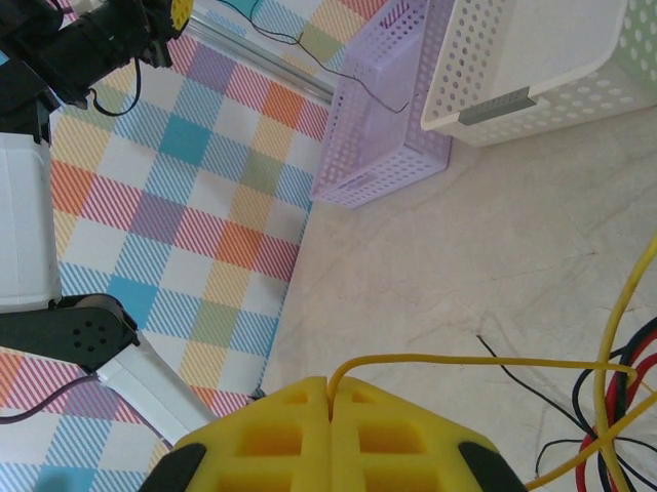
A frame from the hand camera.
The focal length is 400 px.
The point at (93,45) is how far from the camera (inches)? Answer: The camera is 16.8 inches from the point at (93,45).
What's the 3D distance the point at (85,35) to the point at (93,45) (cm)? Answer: Approximately 1.1 centimeters.
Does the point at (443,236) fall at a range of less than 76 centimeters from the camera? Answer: yes
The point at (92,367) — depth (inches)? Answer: Close to 17.0 inches.
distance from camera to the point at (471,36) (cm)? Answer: 48.0 centimeters.
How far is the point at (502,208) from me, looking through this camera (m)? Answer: It's 0.422 meters away.
